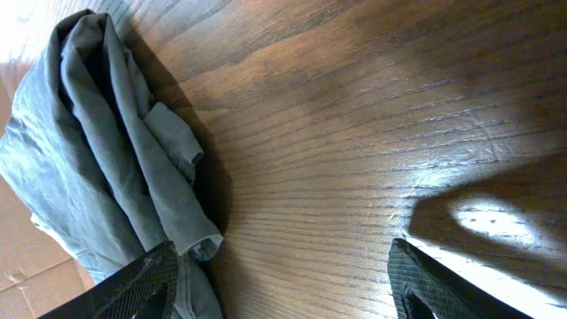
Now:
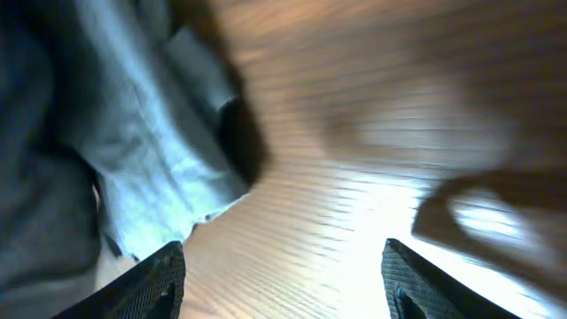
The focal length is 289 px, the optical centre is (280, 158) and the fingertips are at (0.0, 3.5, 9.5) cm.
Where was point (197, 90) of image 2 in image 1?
[172, 149]
